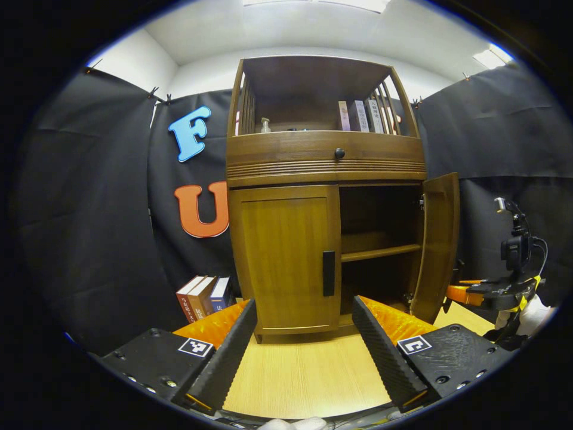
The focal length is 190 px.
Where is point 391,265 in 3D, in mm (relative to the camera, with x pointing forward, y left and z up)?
(646, -411, -227)

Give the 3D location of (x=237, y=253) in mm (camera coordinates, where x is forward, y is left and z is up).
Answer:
(449, 122, -106)

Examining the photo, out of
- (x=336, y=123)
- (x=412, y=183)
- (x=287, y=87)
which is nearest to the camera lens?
(x=412, y=183)

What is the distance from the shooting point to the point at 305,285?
0.468 metres

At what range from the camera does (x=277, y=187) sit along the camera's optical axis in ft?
1.418

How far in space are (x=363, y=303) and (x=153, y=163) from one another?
1.086 m

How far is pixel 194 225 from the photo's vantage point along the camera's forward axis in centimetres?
87.1

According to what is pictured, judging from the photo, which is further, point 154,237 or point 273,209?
point 154,237

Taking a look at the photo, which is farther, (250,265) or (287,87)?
(287,87)

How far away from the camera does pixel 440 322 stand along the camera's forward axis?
0.435 meters

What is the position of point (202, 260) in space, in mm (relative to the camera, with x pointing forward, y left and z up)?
(888, 437, -260)

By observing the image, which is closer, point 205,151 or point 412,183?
point 412,183

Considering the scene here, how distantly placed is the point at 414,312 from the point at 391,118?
2.590 feet

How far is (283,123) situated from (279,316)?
33.57 inches

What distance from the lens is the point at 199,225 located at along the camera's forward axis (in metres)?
0.874

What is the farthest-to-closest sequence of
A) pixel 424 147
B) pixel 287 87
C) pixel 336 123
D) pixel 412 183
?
pixel 424 147 → pixel 336 123 → pixel 287 87 → pixel 412 183

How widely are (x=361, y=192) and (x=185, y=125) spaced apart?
983mm

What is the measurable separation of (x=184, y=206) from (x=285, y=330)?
76.5cm

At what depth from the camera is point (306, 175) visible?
0.428 meters

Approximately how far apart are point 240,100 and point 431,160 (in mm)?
1195

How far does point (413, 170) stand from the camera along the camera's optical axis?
0.425 m

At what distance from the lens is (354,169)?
16.83 inches

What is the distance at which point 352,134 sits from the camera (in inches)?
16.79
